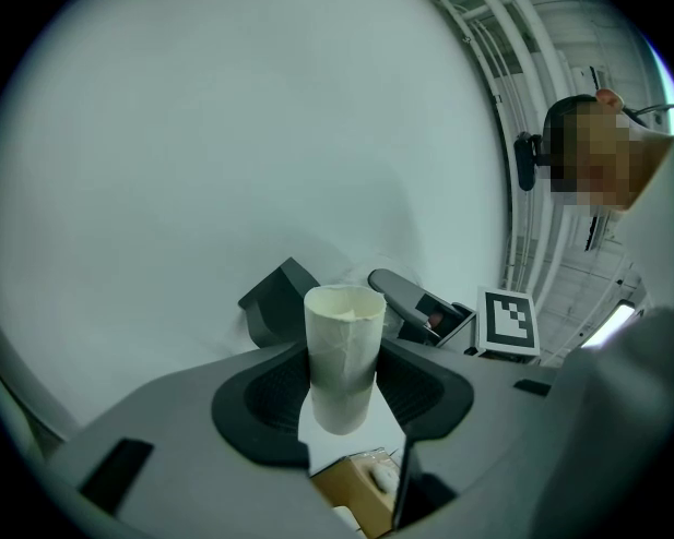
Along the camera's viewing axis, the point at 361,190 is 24.7 cm out.
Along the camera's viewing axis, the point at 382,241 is 30.0 cm out.
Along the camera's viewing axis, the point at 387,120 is 23.1 cm out.
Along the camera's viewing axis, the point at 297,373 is 7.6 cm out.
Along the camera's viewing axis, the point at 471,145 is 41.2 cm out.
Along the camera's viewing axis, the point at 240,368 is 5.4 cm out.
